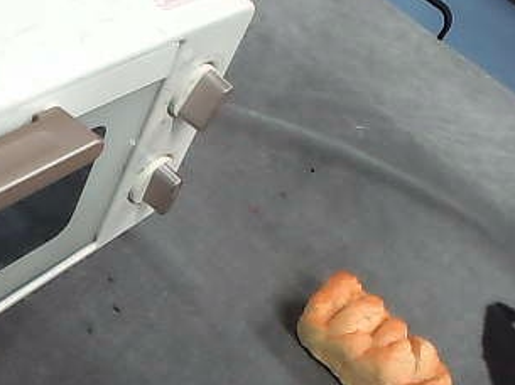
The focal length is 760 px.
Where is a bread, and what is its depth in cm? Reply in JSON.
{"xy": [392, 368], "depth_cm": 48.5}
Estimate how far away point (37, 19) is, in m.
0.329
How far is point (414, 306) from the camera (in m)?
0.604
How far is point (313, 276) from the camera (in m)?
0.584
